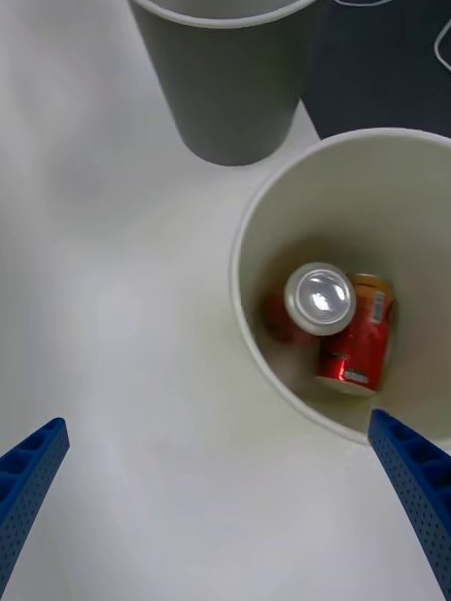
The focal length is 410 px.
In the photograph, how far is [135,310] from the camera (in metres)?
0.493

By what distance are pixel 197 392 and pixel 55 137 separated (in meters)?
0.405

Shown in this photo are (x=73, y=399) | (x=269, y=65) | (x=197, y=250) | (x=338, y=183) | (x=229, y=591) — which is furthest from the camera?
(x=197, y=250)

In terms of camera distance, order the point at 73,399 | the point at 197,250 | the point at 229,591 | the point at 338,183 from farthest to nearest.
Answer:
the point at 197,250
the point at 73,399
the point at 229,591
the point at 338,183

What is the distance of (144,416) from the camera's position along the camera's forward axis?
459 millimetres

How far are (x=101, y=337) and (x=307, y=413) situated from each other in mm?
323

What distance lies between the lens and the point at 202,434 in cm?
45.3

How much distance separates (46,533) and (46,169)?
45.2cm

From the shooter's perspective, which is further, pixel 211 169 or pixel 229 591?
pixel 211 169

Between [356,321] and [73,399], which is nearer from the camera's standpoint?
[356,321]

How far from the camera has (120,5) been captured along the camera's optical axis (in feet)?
2.048

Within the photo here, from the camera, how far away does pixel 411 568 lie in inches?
16.28

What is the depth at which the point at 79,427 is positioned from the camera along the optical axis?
45.6 cm

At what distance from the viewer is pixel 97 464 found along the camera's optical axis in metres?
0.445

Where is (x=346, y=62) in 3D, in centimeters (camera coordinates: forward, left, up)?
(59.1, -17.6, 34.6)

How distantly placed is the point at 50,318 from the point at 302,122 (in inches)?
16.41

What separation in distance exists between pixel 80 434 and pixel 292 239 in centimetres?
31.9

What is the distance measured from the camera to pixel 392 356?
423 millimetres

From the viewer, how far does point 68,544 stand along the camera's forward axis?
0.422 metres

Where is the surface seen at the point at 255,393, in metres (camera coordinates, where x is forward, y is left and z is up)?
(0.464, -0.035, -0.107)

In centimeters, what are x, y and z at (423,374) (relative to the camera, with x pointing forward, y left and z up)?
(34.9, -17.2, -6.4)

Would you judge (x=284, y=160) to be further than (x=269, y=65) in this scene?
Yes

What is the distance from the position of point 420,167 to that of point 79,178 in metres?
0.426
